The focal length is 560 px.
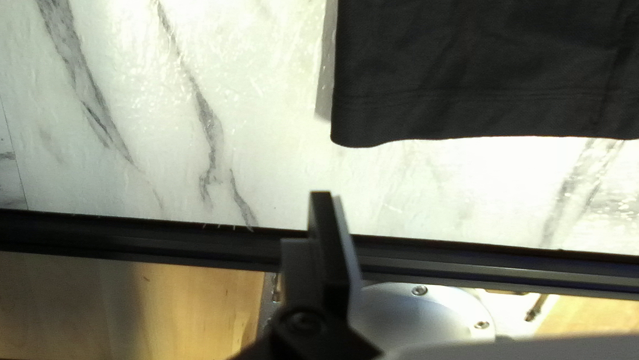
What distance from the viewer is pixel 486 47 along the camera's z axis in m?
0.260

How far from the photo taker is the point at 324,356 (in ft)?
0.324

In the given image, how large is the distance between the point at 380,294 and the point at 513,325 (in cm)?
9.9

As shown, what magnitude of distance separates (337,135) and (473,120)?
0.063m

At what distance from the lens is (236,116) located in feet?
0.916

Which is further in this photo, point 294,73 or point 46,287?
point 46,287

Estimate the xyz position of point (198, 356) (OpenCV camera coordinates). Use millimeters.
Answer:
(-89, 130, 411)

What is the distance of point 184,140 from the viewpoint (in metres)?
0.285

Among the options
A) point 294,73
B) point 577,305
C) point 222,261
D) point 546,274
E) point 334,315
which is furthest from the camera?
point 577,305

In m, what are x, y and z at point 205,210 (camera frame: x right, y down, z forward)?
(-0.063, 0.017, 0.314)

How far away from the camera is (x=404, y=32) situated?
251 millimetres

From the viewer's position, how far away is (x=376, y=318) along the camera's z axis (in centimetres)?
34.8

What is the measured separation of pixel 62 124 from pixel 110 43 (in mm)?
53

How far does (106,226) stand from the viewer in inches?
12.25

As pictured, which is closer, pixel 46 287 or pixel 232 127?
pixel 232 127

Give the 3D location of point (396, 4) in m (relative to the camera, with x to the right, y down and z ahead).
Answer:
(0.030, -0.071, 0.243)

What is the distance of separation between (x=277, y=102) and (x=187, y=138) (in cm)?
4.9

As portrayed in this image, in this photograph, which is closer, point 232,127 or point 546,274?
point 232,127

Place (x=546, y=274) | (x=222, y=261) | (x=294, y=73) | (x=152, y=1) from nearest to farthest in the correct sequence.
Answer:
(x=152, y=1)
(x=294, y=73)
(x=222, y=261)
(x=546, y=274)

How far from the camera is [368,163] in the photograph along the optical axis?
0.302m

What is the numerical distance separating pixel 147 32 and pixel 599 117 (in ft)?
0.688

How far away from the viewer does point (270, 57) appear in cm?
26.2

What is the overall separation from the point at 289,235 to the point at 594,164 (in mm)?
163
